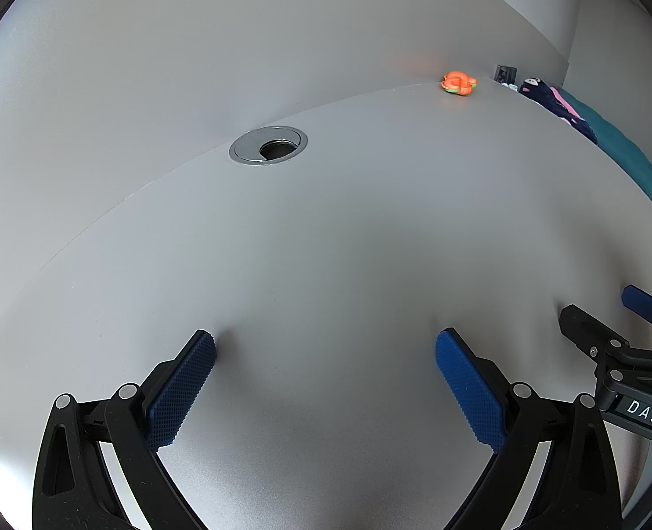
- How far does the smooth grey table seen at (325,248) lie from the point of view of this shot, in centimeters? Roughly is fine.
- 15 cm
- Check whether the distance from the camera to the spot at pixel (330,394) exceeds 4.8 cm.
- yes
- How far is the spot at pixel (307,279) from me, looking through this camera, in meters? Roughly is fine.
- 0.14 m
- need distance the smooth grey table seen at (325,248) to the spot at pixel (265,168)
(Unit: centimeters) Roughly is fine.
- 9 cm
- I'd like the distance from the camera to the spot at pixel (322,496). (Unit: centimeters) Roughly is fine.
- 8 cm
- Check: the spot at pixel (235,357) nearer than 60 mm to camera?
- no
